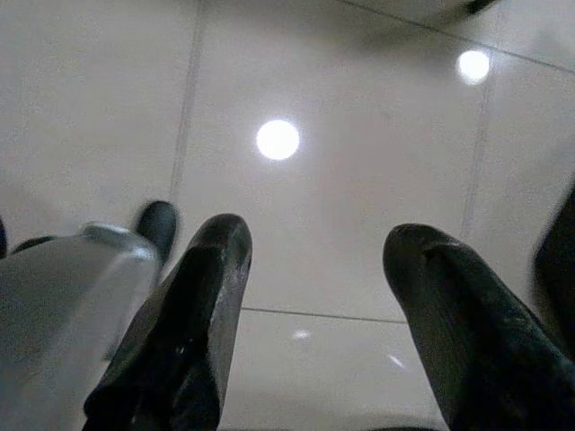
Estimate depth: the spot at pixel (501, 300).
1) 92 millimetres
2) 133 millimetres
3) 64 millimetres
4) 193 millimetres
3) 64 millimetres
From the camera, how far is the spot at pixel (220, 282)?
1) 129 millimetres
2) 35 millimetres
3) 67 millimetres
3) 67 millimetres
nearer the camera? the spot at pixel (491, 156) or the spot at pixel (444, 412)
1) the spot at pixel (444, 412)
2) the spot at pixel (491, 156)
1) the spot at pixel (444, 412)
